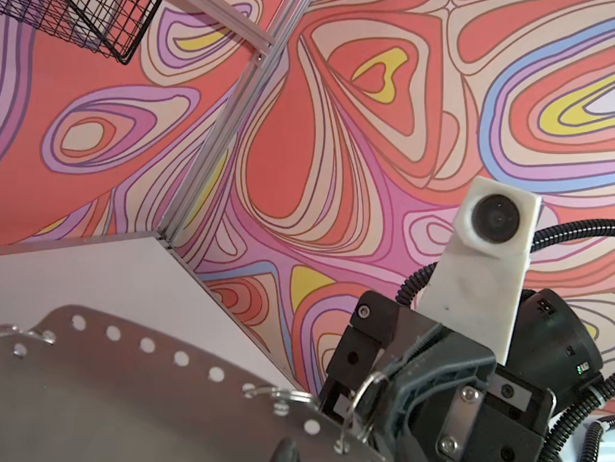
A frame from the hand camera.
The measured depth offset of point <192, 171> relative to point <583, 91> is thirty-two centimetres.
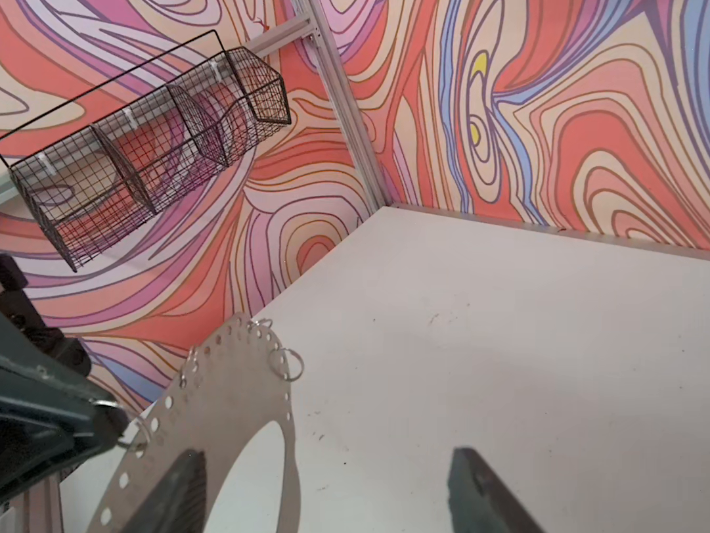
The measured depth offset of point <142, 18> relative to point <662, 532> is twenty-seven centimetres.
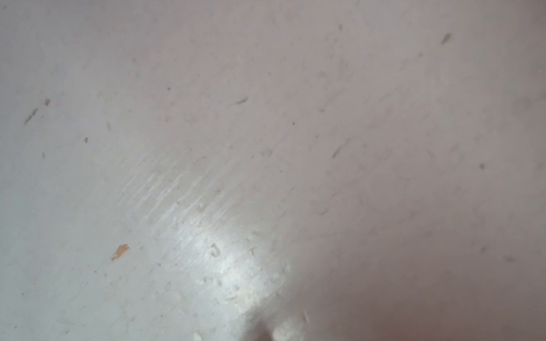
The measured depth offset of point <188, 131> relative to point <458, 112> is three centimetres.
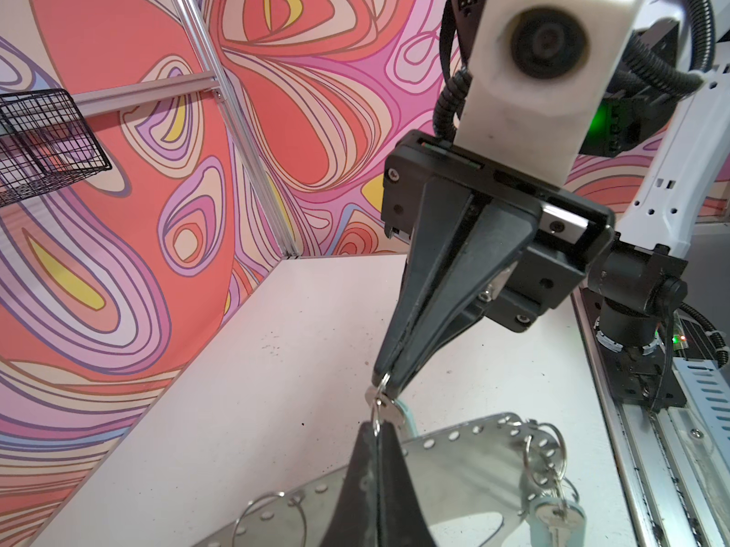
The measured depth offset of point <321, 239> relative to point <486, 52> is eighty-four centimetres.
